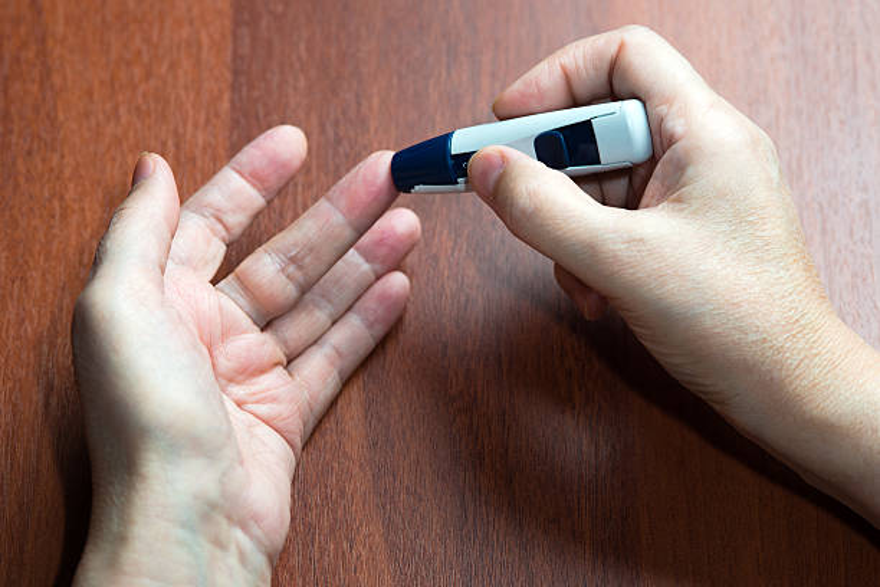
The dark blue device tip at pixel (x=424, y=164) is how far from the camera?

The camera is separated from the dark blue device tip at pixel (x=424, y=164) by 44.2 cm.

Estimate the camera's range to the surface at (x=318, y=281).

By my estimate, the surface at (x=318, y=281) is 47.1 cm from the camera.

Measure how far the dark blue device tip at pixel (x=424, y=164) and the lancing device at pixel (x=535, y=140) are from each other.

In the real scene, the dark blue device tip at pixel (x=424, y=164) and the lancing device at pixel (x=535, y=140) are separated by 4.4 cm, point to point.

How far is the surface at (x=726, y=361) from where the picture was taken?

The surface at (x=726, y=361) appears at a camera distance of 40.5 cm.

